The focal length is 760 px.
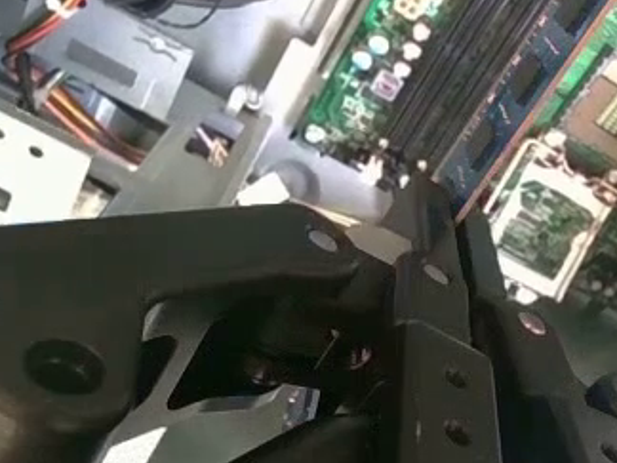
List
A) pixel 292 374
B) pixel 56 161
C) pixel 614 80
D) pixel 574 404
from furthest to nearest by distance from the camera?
pixel 614 80, pixel 56 161, pixel 292 374, pixel 574 404

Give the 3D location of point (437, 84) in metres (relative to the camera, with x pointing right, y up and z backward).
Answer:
(0.055, 0.063, -0.319)

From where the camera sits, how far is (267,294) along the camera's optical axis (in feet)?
0.326

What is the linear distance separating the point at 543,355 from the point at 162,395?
0.054m

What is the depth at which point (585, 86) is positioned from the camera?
31.3cm

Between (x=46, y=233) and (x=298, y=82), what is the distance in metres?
0.264

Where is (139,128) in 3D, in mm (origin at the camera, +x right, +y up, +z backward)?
(-74, 46, -349)

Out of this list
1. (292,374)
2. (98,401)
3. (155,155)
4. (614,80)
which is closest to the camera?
(98,401)

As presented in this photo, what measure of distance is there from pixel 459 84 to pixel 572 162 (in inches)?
2.60

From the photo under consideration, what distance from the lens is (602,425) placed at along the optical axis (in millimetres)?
91

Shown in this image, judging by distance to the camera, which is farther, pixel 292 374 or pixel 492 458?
pixel 292 374

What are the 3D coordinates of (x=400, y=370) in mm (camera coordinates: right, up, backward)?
(11, -16, -88)

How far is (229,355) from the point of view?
10.9 cm

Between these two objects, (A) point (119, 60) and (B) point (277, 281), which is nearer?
(B) point (277, 281)

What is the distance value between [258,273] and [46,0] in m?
0.228

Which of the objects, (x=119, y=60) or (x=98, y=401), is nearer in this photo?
(x=98, y=401)

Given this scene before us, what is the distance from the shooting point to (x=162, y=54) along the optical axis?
11.51 inches

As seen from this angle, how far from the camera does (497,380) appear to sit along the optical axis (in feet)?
0.345

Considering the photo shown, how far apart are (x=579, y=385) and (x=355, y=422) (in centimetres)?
4.0

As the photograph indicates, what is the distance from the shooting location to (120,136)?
35.1cm

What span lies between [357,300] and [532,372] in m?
0.027

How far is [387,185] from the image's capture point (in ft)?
1.095

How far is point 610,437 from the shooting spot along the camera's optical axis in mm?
89
